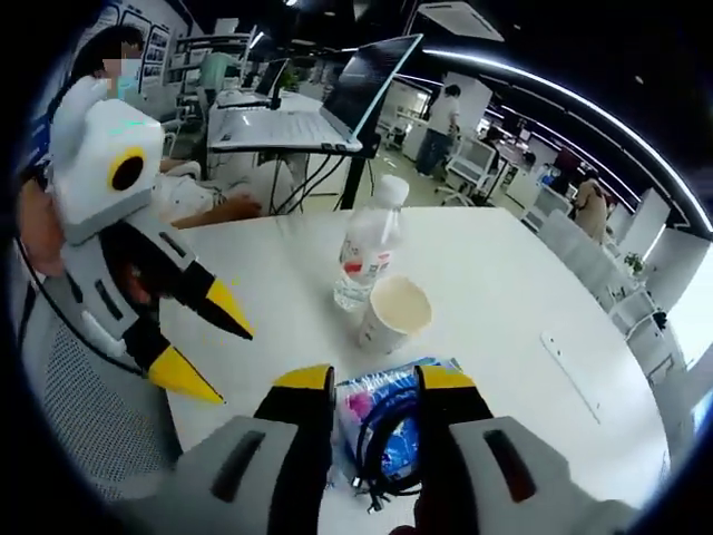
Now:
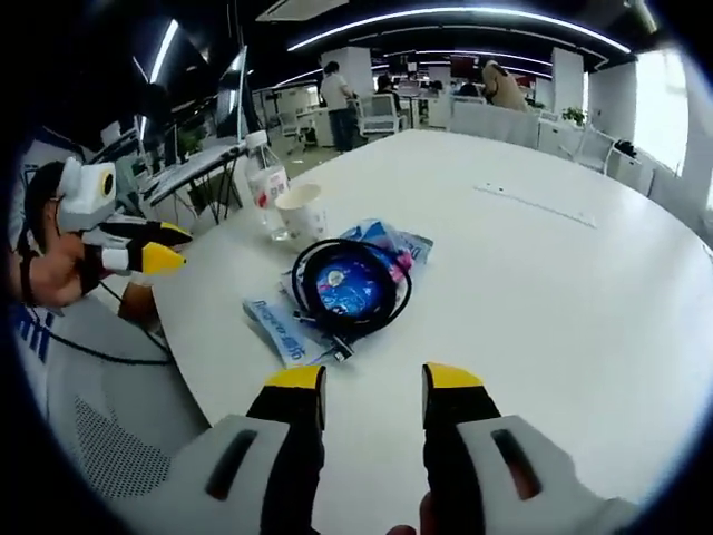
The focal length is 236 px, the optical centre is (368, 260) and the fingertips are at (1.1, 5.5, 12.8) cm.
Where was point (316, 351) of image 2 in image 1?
[346, 493]
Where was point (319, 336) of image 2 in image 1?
[353, 474]
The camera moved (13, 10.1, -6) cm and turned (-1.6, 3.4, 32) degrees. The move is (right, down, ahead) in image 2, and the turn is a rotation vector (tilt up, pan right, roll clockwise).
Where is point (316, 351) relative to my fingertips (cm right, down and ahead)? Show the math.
Match in image 1: (346, 493)
Lens distortion: too large to triangulate
Estimated depth ≈ 20.0 cm
Right of the camera ≈ -4.7 cm
Down from the camera ≈ 8.3 cm
From the fingertips = (right, down, depth) − fingertips = (-4.7, 8.3, 20.0) − (1.1, 5.5, 12.8) = (-5.8, 2.8, 7.2) cm
Would closing now pinch that exact spot? no
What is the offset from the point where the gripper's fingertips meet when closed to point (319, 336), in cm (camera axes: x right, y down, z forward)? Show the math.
Match in image 1: (353, 474)
Lens distortion: too large to triangulate
Estimated depth ≈ 21.4 cm
Right of the camera ≈ -4.7 cm
Down from the camera ≈ 7.2 cm
From the fingertips = (right, down, depth) − fingertips = (-4.7, 7.2, 21.4) − (1.1, 5.5, 12.8) = (-5.8, 1.7, 8.6) cm
Would closing now pinch that exact spot? no
